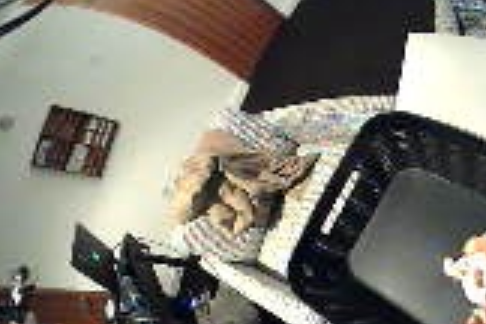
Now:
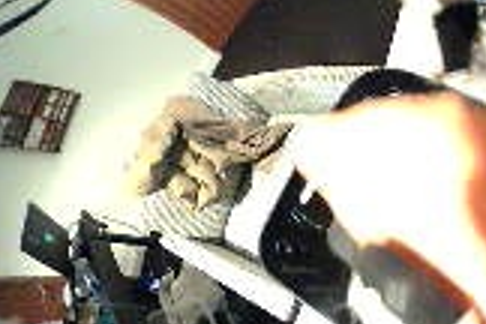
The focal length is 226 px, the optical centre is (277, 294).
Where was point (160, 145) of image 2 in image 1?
[199, 177]
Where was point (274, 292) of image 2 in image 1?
[302, 312]
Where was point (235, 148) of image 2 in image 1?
[267, 178]
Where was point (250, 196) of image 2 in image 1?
[281, 223]
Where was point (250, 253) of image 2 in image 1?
[281, 276]
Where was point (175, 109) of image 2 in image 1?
[211, 143]
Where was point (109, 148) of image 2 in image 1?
[149, 174]
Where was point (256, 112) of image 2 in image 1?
[285, 143]
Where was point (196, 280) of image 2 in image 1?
[232, 300]
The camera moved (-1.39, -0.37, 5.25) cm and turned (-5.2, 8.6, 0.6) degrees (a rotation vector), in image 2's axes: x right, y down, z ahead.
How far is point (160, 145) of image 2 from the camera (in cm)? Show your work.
Match in image 1: (199, 177)
Lens distortion: too large to triangulate
Depth ≈ 57.5 cm
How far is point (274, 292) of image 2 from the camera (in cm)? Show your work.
Match in image 1: (302, 312)
Lens distortion: small
Corrected for the turn = (302, 312) rotated by (5.2, -8.6, -0.6) degrees = (268, 291)
Disparity in x = 268 - 274 = -6 px, too small to triangulate
Depth ≈ 65.0 cm
